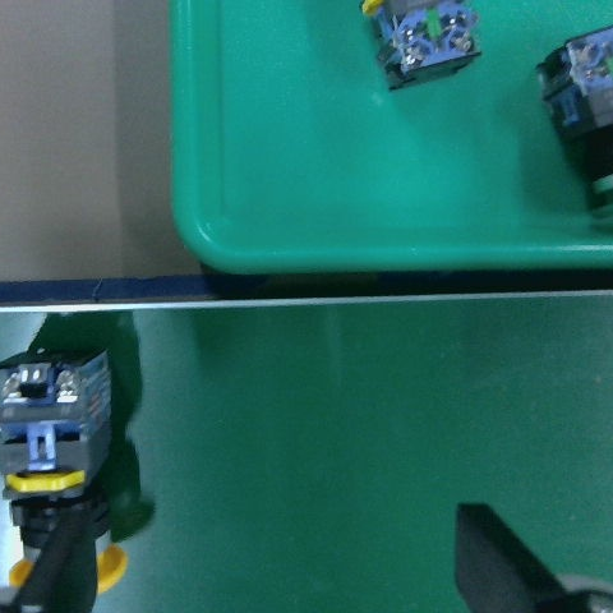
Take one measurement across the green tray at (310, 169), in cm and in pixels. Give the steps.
True size ≈ 17.5 cm
Opposite edges: (174, 136), (554, 136)
Apparent size = 554 - 174 = 380 px
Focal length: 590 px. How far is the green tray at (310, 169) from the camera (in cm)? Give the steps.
Distance from the camera = focal length × true size / apparent size = 590 × 17.5 / 380 = 27.2 cm
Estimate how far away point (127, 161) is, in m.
0.28
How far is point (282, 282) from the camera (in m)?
0.28
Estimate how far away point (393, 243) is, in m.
0.26
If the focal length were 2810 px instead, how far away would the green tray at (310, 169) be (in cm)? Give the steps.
Distance from the camera = focal length × true size / apparent size = 2810 × 17.5 / 380 = 129.4 cm
